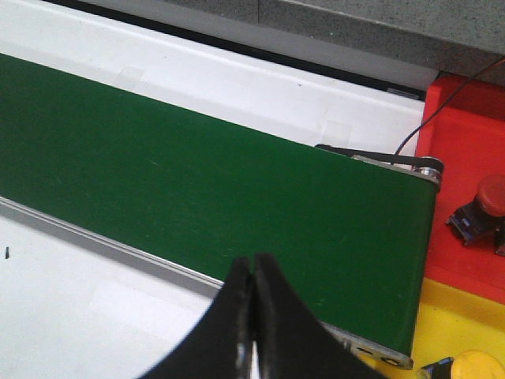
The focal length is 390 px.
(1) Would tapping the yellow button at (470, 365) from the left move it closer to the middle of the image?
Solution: No.
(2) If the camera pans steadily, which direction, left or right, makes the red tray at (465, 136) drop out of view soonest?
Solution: Left.
